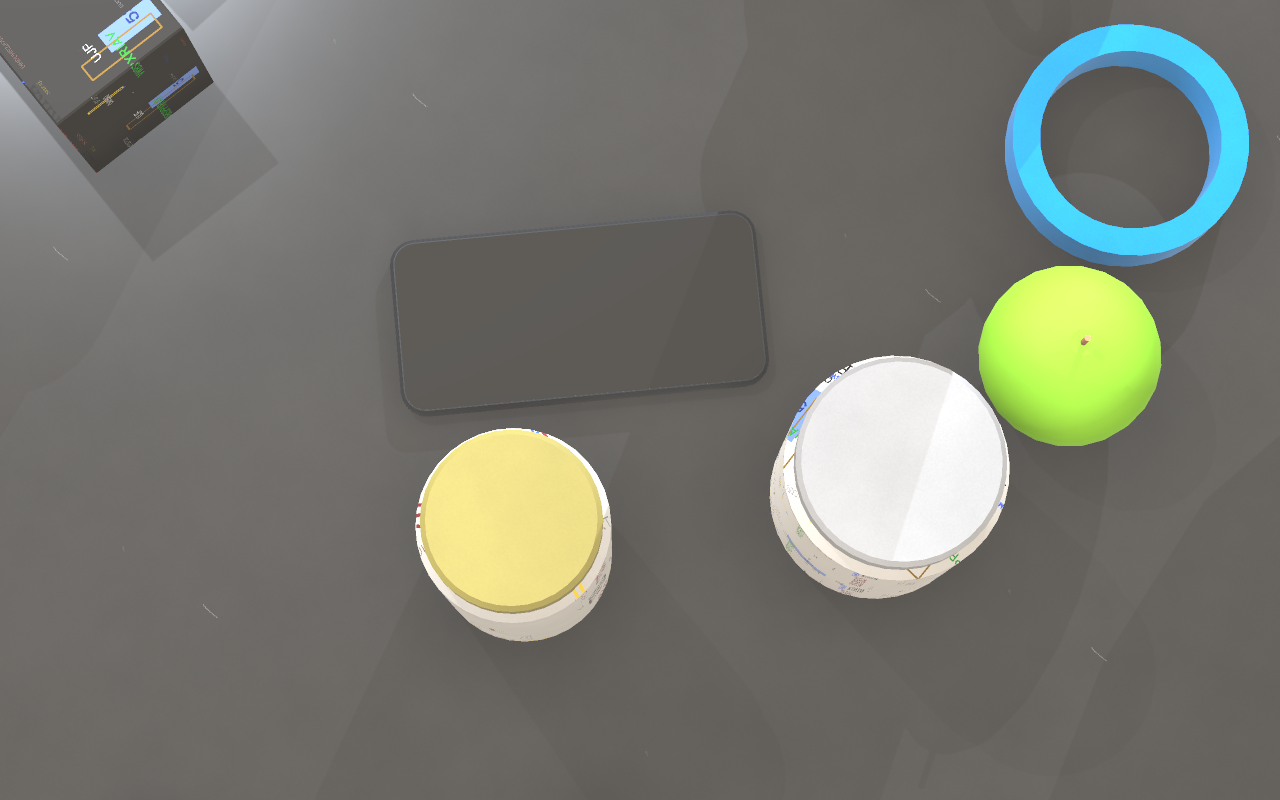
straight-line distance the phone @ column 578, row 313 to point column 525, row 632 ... 5.9 in
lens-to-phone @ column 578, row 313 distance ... 45.2 in
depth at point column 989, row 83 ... 46.1 in
